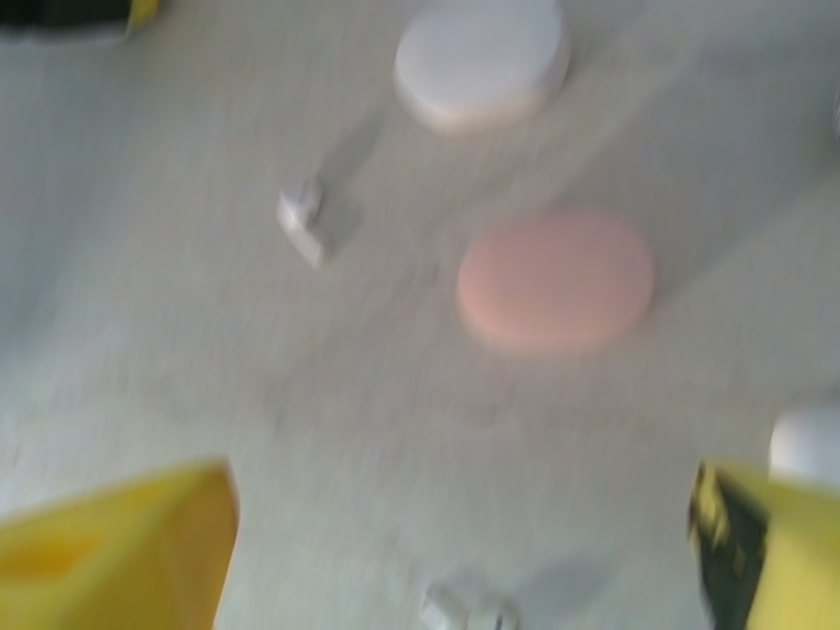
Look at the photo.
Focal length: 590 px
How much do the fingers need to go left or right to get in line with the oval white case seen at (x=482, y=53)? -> right: 8 mm
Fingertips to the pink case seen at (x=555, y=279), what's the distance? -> approximately 93 mm
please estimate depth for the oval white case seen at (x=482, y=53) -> approximately 192 mm
